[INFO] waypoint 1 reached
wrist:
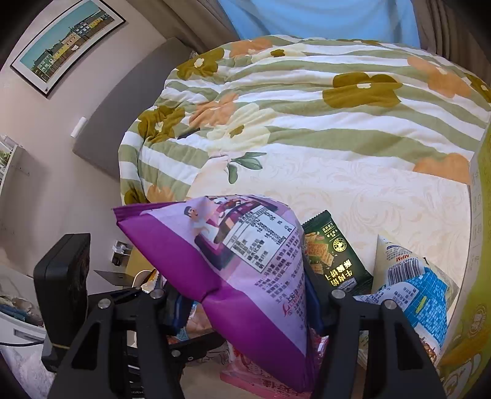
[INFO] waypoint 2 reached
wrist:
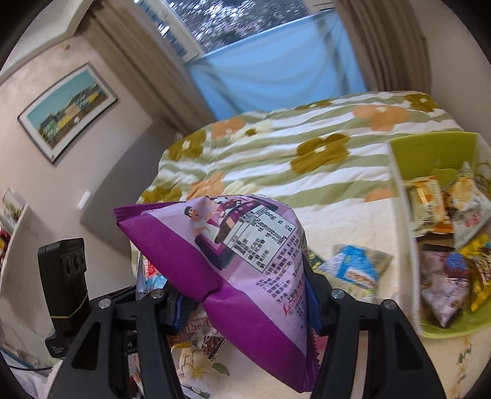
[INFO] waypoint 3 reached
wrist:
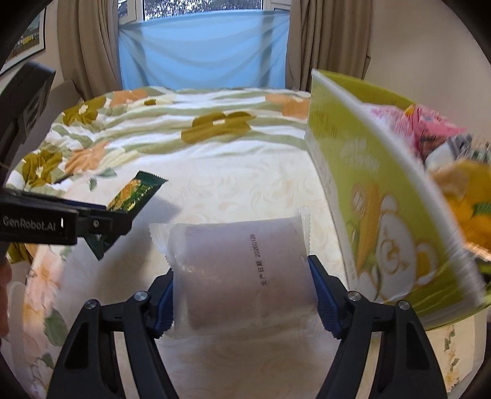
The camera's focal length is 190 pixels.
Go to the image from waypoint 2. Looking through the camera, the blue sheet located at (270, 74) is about 114.6cm away.
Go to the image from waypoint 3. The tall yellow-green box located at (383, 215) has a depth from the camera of 9.6cm.
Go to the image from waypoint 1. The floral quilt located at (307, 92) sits 53.1cm from the camera.
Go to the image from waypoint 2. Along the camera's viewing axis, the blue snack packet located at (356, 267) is 20.6cm out.
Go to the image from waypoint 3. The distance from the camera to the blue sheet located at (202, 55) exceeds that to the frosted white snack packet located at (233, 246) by 88.6cm.
